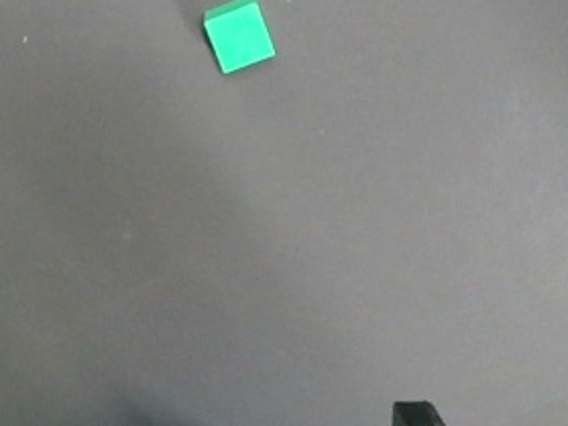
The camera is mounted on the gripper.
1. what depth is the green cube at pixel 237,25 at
51.6cm
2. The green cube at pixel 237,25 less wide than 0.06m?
yes
